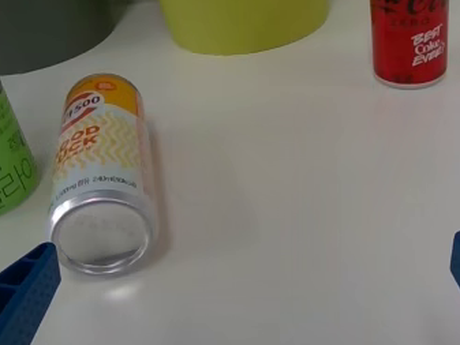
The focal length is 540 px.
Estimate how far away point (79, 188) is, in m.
0.245
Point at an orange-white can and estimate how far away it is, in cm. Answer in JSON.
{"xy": [101, 201], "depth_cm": 23.9}
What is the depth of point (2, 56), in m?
0.492
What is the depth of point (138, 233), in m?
0.252
